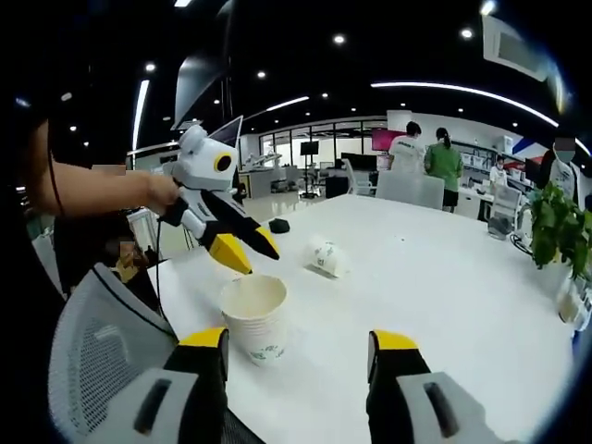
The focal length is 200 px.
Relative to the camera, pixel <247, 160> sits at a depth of 17 ft.
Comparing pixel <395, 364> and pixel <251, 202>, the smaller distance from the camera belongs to pixel <395, 364>.
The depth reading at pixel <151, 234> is 5 ft.
